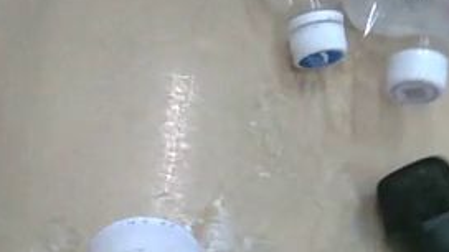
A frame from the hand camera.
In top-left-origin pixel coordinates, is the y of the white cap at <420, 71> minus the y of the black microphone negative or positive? Negative
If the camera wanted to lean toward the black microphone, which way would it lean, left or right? Right
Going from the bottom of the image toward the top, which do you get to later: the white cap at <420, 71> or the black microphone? The white cap
